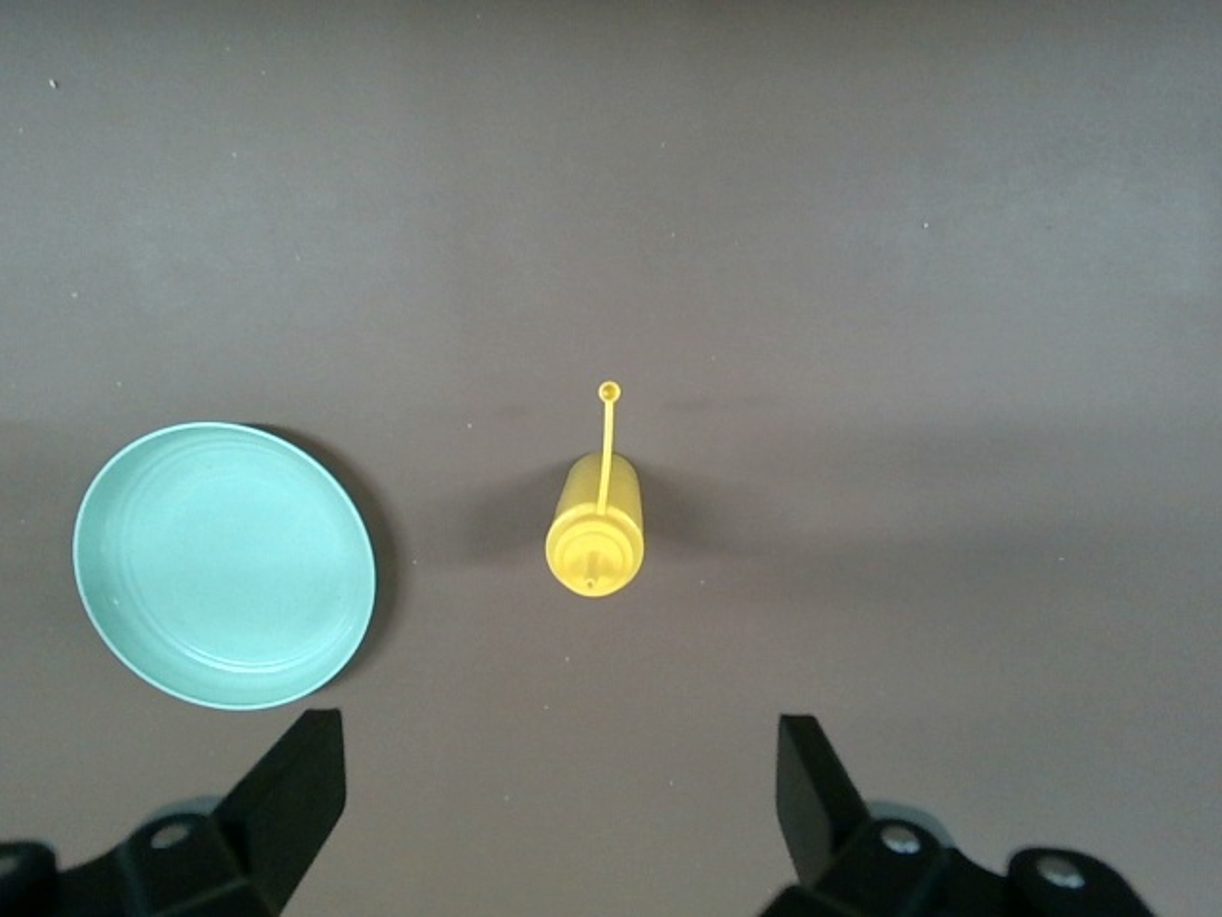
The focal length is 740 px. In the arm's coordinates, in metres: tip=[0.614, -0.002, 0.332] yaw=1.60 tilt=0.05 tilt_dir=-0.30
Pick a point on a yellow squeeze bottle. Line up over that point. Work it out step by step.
Yellow squeeze bottle: pixel (596, 535)
Where the gripper would land: (594, 525)
Error right in the image ≈ 0.001 m
Error up in the image ≈ -0.004 m
Image right, in the arm's axes = (cos(yaw), sin(yaw)) = (cos(1.60), sin(1.60)) = (-0.029, 1.000)
Image up, in the arm's axes = (-sin(yaw), cos(yaw)) = (-1.000, -0.029)
Move = error right · image right + error up · image up = 0.001 · (-0.029, 1.000) + (-0.004) · (-1.000, -0.029) = (0.004, 0.001) m
New position = tip + move = (0.614, -0.002) + (0.004, 0.001) = (0.618, -0.001) m
Distance to move = √(0.004² + 0.001²) = 0.004 m
Lined up already (within 0.02 m)? 0.004 < 0.02, so yes
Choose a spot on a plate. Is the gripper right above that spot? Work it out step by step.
Plate: pixel (222, 554)
Where the gripper would land: (594, 525)
Error right in the image ≈ -0.260 m
Error up in the image ≈ -0.053 m
Image right, in the arm's axes = (cos(yaw), sin(yaw)) = (cos(1.60), sin(1.60)) = (-0.029, 1.000)
Image up, in the arm's axes = (-sin(yaw), cos(yaw)) = (-1.000, -0.029)
Move = error right · image right + error up · image up = -0.260 · (-0.029, 1.000) + (-0.053) · (-1.000, -0.029) = (0.061, -0.258) m
New position = tip + move = (0.614, -0.002) + (0.061, -0.258) = (0.675, -0.260) m
Distance to move = √(0.061² + (-0.258)²) = 0.265 m
Lined up (within 0.02 m)? 0.265 ≥ 0.02, so no
